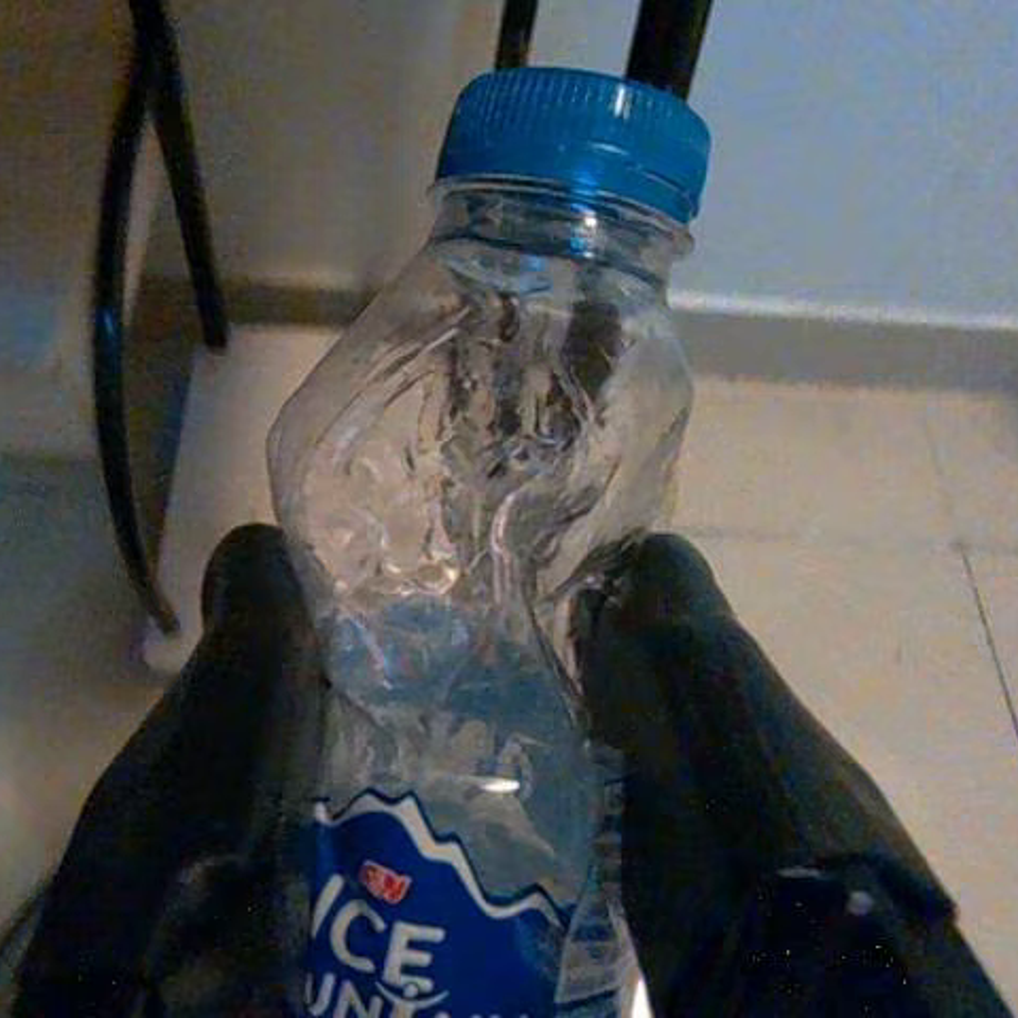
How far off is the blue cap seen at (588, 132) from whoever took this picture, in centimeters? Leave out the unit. 7.4
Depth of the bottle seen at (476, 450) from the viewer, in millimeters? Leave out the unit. 84
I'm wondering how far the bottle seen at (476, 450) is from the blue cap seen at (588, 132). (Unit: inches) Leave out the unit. 1.2
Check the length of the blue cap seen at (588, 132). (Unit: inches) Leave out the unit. 1.0
